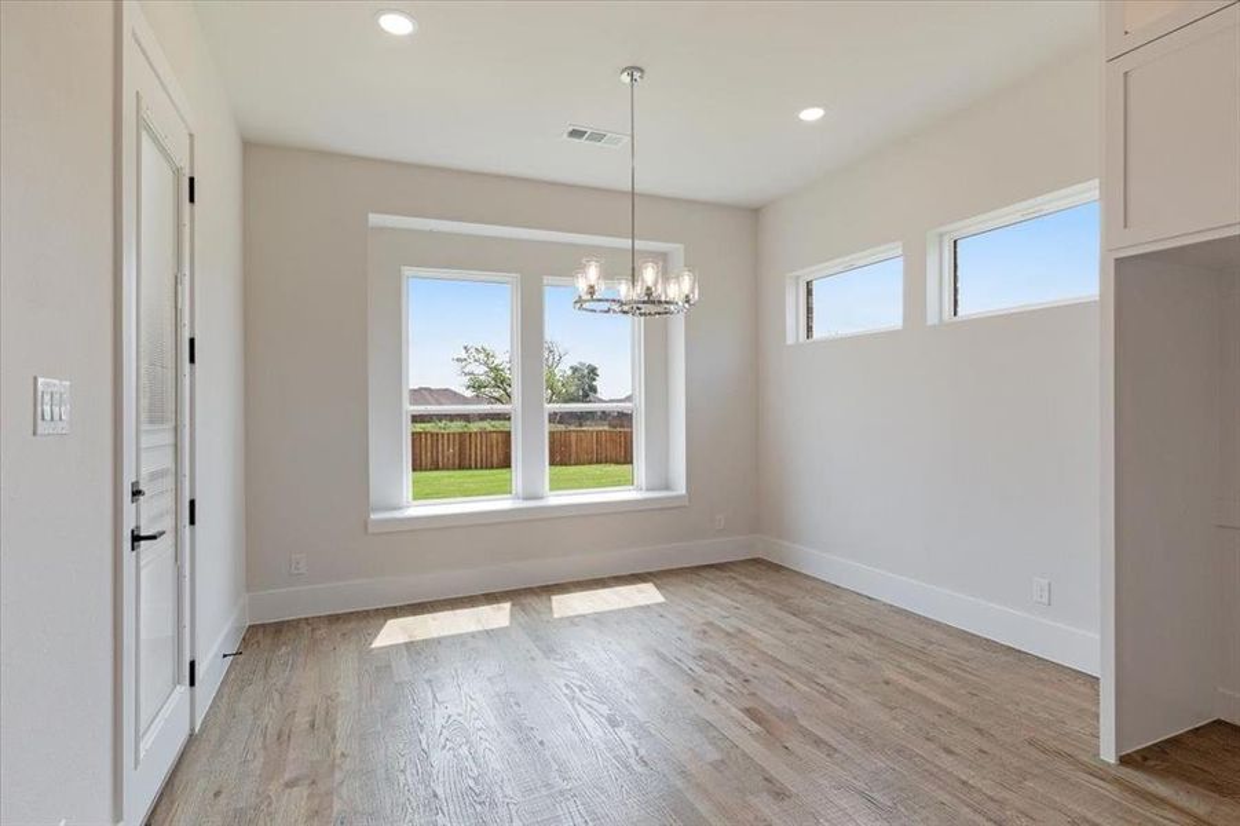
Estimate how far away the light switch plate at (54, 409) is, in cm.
146.4
